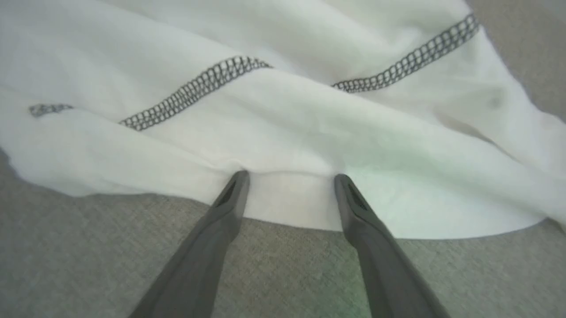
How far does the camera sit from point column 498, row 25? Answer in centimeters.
The depth is 11.7 cm.

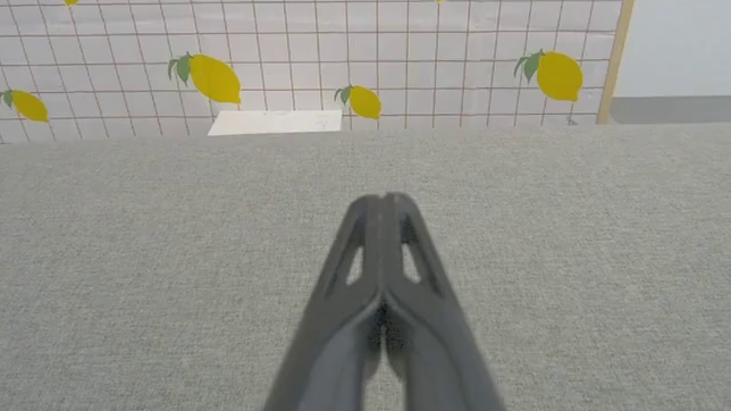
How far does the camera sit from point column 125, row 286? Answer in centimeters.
The depth is 31.9 cm.

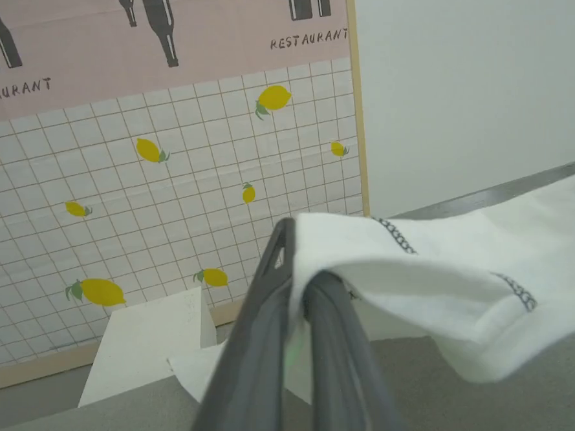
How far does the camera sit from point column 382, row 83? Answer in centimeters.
The depth is 90.4 cm.

